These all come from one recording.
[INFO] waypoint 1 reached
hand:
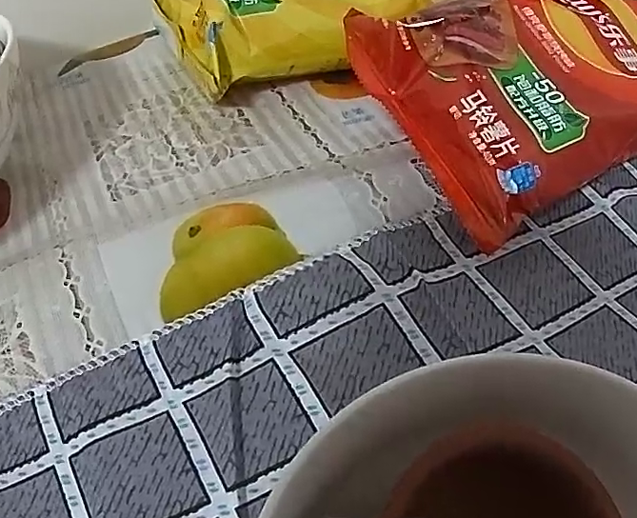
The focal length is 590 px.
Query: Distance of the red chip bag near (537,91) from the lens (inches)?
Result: 8.8
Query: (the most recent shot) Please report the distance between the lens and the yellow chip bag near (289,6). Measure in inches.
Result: 10.9
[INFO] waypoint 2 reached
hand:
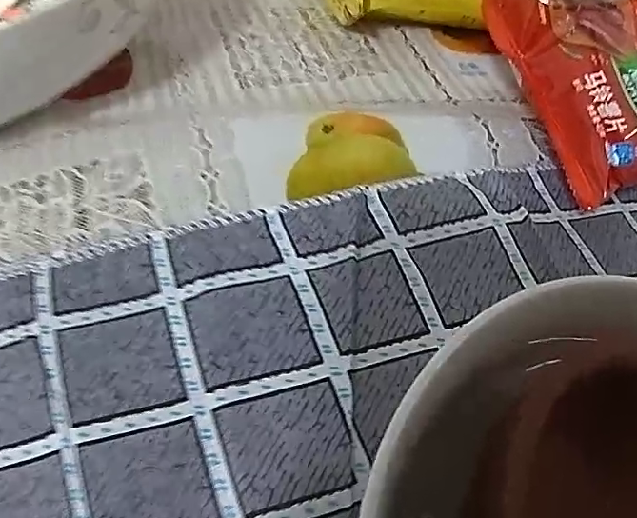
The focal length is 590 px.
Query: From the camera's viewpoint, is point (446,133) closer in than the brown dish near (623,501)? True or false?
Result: False.
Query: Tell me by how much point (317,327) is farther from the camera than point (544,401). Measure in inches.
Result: 3.5
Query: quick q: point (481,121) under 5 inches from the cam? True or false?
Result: False.
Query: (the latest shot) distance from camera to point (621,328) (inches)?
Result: 4.5
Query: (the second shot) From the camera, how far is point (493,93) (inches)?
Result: 11.4
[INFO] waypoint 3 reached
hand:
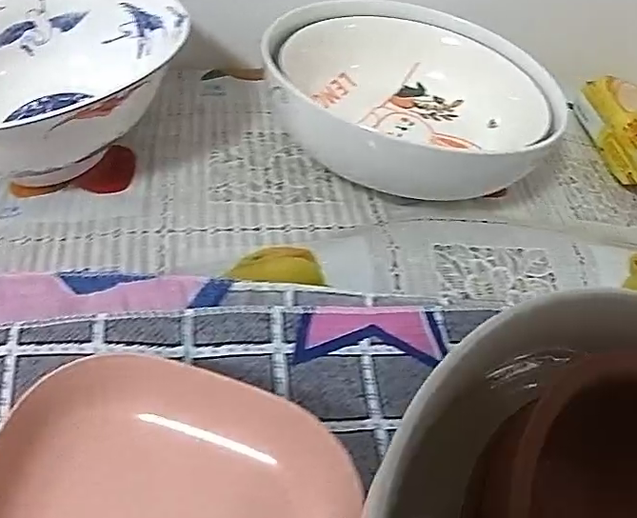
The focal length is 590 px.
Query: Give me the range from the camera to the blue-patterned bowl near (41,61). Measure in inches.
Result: 14.7
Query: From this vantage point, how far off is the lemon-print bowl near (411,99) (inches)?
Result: 16.7
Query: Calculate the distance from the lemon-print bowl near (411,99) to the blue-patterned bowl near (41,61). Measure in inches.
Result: 10.6
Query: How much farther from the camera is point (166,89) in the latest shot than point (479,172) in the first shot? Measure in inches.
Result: 8.1
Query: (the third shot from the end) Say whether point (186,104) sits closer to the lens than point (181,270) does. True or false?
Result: False.
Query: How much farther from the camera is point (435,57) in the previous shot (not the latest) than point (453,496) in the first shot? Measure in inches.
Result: 7.3
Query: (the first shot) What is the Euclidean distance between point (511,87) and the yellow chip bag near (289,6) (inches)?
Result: 4.8
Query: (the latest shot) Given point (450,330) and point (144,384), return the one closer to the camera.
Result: point (144,384)
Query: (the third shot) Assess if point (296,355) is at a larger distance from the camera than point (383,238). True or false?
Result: False.
